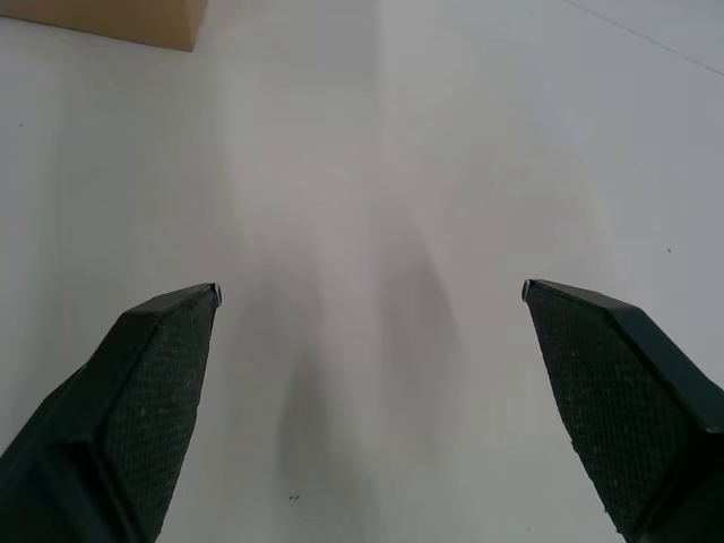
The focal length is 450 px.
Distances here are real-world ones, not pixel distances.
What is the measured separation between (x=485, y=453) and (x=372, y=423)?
32 mm

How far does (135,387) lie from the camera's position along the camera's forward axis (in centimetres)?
6.4

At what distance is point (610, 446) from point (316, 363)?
3.09 inches

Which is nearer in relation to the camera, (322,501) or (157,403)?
(157,403)

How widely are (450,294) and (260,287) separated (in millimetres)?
61

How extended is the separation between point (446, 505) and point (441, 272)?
0.232ft

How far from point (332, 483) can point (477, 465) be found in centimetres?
3.9

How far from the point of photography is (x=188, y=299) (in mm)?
87

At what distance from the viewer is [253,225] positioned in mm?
149

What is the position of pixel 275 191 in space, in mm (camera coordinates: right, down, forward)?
(-28, -28, 157)

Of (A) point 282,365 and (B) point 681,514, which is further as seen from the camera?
(A) point 282,365

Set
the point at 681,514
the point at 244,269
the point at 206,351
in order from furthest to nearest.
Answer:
the point at 244,269, the point at 206,351, the point at 681,514

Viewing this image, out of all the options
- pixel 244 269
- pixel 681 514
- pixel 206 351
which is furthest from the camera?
pixel 244 269

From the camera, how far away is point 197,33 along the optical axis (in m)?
0.173

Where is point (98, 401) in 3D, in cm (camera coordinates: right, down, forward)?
(-3.4, 1.7, 5.9)

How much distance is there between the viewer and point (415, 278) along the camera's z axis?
14.9cm

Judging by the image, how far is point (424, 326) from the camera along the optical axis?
0.461 feet

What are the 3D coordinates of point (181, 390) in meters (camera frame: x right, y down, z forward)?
(-0.031, 0.021, 0.079)

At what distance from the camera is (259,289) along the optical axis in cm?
13.8

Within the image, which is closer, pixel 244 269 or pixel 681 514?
pixel 681 514

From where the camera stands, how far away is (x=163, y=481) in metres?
0.072

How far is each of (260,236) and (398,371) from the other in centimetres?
6.2

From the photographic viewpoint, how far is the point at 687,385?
0.199 ft
